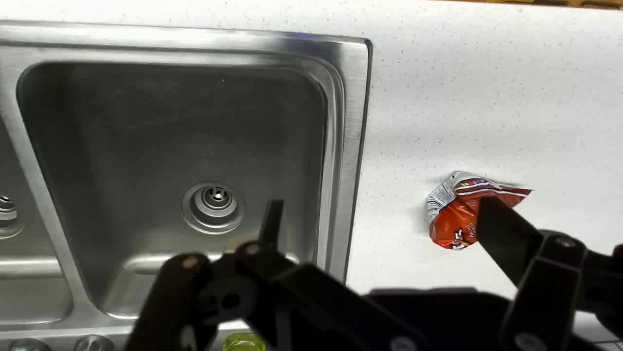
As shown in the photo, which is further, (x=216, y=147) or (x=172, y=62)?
(x=216, y=147)

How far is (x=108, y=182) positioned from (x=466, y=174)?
567mm

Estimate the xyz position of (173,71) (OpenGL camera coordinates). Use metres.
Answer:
(-0.209, 0.147, -0.526)

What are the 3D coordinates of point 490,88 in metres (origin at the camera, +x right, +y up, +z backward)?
(0.222, 0.104, -0.449)

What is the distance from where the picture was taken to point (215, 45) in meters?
0.389

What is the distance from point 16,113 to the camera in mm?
412

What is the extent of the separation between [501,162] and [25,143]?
61.8cm

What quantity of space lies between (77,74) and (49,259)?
0.355 meters

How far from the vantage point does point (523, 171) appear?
1.692ft

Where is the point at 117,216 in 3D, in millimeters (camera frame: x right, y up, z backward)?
(-349, -80, -627)

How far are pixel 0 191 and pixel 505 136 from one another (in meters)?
0.790

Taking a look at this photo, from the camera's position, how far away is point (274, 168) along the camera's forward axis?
0.621 metres

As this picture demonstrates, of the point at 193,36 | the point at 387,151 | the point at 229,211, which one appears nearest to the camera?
the point at 193,36

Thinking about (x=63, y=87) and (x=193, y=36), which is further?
(x=63, y=87)

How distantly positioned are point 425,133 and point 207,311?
1.366 feet

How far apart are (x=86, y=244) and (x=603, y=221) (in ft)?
2.705

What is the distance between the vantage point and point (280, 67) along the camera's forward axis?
0.419 m

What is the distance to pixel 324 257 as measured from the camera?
561 mm

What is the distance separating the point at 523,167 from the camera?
20.18 inches

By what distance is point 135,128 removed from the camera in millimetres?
563

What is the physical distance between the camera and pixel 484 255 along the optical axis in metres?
0.590

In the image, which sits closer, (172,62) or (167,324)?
(167,324)

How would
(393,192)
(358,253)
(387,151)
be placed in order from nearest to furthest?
1. (387,151)
2. (393,192)
3. (358,253)
